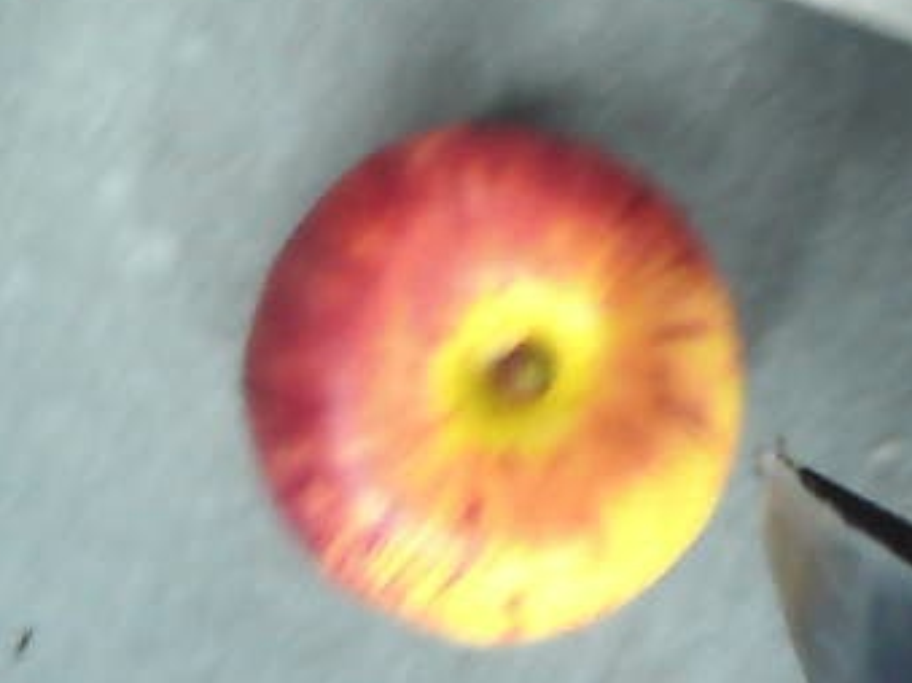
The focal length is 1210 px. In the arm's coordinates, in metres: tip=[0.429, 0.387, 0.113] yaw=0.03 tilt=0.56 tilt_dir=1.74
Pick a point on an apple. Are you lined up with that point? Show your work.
Apple: pixel (496, 383)
Where the gripper would land: (376, 489)
Gap right in the image ≈ 0.015 m
Gap up in the image ≈ 0.015 m
Image right, in the arm's axes = (cos(yaw), sin(yaw)) = (cos(0.03), sin(0.03)) = (1.000, 0.030)
Image up, in the arm's axes = (-sin(yaw), cos(yaw)) = (-0.030, 1.000)
Move = gap right * image right + gap up * image up = 0.015 * (1.000, 0.030) + 0.015 * (-0.030, 1.000) = (0.015, 0.015) m
New position = tip + move = (0.429, 0.387) + (0.015, 0.015) = (0.444, 0.402) m
Length of the move = sqrt(0.015^2 + 0.015^2) = 0.021 m
Lined up (within 0.02 m)? 0.021 >= 0.02, so no
